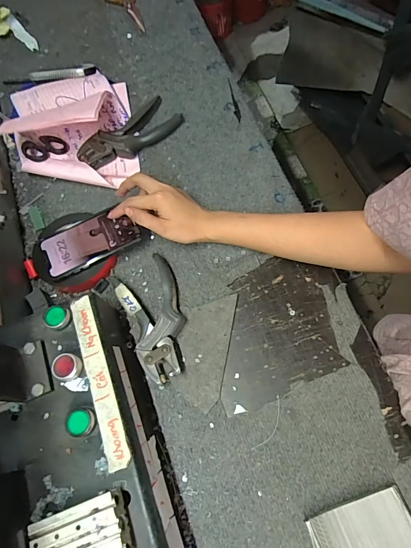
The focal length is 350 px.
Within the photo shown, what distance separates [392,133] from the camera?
1.066m

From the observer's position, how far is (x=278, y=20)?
1.898 metres

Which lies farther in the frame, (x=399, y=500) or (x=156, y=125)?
(x=156, y=125)

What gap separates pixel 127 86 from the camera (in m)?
0.639

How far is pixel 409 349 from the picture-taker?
1.349 ft

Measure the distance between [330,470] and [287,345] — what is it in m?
0.151

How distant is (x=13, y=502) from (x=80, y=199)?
1.359ft

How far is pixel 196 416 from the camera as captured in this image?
16.58 inches

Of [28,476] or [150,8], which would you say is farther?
[150,8]

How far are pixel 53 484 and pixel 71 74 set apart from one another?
644 mm

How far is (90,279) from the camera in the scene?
0.500 meters

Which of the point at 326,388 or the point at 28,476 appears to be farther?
the point at 326,388

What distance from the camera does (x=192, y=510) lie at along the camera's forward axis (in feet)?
1.258

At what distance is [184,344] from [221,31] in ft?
6.416

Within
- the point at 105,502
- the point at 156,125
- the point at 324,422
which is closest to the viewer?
the point at 105,502

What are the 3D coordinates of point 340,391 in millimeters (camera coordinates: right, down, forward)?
(165, 144, 408)

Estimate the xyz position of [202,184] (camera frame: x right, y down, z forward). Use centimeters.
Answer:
(-0.4, -13.8, 54.9)

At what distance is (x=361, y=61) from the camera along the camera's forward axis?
1.131 metres

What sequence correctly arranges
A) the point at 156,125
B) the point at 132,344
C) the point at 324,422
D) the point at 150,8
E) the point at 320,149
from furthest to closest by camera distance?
the point at 320,149 > the point at 150,8 > the point at 156,125 > the point at 132,344 > the point at 324,422

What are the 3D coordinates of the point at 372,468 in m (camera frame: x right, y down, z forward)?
(0.188, 0.219, 0.372)

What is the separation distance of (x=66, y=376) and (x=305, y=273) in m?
0.324

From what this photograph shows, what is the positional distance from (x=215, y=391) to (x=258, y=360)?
0.067 meters

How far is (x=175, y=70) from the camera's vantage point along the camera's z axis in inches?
25.23
